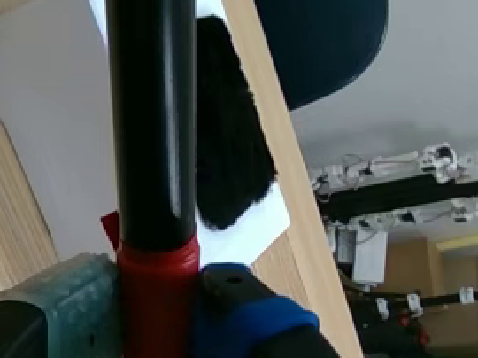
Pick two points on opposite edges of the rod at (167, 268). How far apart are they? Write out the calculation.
Real size ≈ 1.3 cm
Edge pixels: (119, 269), (197, 268)
Apparent size = √((197 − 119)² + (269 − 268)²) = 78 px
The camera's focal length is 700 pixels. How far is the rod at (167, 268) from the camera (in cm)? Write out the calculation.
Distance = focal length × real size ÷ apparent size = 700 × 1.3 ÷ 78 = 11.7 cm
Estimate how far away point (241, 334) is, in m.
0.100
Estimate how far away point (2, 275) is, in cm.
33.1
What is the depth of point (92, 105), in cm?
30.9
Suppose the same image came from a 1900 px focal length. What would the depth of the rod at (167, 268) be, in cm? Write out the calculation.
Distance = focal length × real size ÷ apparent size = 1900 × 1.3 ÷ 78 = 31.7 cm
